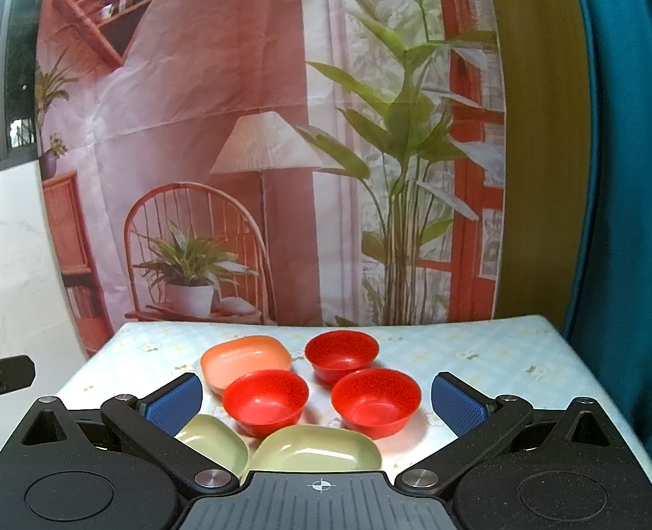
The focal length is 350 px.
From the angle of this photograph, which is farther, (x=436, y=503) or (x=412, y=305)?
(x=412, y=305)

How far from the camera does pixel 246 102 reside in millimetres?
662

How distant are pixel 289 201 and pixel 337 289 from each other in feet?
0.716

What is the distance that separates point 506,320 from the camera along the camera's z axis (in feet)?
2.240

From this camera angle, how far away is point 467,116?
1.974 feet

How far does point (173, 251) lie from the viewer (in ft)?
2.643

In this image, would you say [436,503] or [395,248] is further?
[395,248]

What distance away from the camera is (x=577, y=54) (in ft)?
1.769

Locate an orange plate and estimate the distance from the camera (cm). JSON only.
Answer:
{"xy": [244, 361], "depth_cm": 59.4}

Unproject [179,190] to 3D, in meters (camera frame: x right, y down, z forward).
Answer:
(-0.334, -0.175, 0.751)

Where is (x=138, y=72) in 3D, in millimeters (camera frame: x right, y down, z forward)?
(-438, -469, 665)

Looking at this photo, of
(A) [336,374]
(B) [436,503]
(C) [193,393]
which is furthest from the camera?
(A) [336,374]

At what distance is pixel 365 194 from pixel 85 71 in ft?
2.664

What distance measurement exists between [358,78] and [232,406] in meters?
0.611

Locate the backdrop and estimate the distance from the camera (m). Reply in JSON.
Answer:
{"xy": [240, 104], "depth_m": 0.666}

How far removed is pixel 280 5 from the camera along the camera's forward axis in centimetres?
58.1

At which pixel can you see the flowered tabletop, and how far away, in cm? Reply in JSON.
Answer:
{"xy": [499, 354], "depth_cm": 56.2}

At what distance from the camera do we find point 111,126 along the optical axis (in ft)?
2.361

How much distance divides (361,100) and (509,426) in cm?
66.6

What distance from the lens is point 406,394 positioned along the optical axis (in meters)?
0.446
